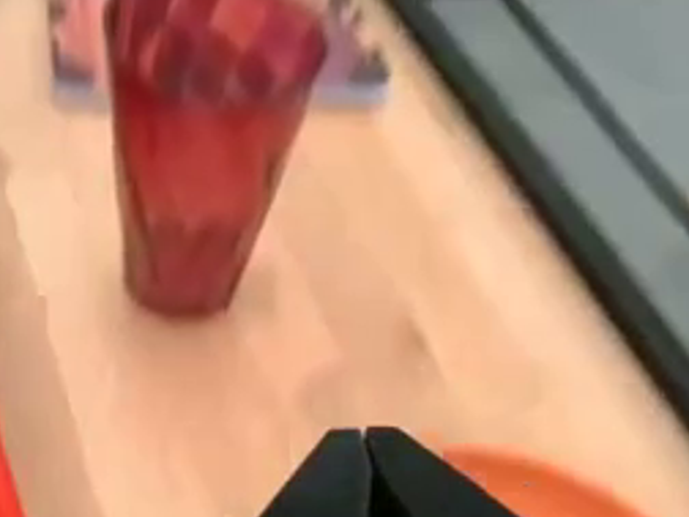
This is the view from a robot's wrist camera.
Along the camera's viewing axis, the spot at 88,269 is 43.9 centimeters out.
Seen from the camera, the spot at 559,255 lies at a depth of 52.0 centimeters.
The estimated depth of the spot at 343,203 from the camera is 50.8 centimeters.
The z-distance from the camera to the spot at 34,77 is 51.8 centimeters.
